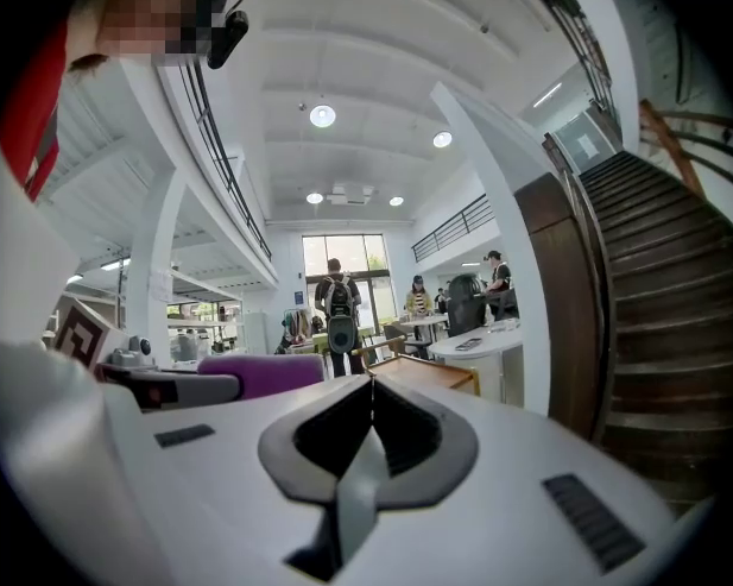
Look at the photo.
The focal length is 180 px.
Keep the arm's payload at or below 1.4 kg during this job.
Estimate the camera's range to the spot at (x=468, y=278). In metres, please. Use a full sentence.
The camera depth at the spot at (x=468, y=278) is 1.02 meters.
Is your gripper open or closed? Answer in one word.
Closed
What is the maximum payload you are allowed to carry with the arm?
1.4 kg
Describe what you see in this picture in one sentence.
A wide fisheye view over a gripper shows a bright, high-ceilinged white room with several people, tables, a purple padded item, upper-level railings and a dark staircase on the right.
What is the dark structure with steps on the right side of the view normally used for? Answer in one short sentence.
It is used for walking up or down between floors.
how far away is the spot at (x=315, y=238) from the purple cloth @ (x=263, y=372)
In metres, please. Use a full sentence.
Measured in 3D, the distance from the purple cloth @ (x=263, y=372) to the spot at (x=315, y=238) is 6.16 meters.
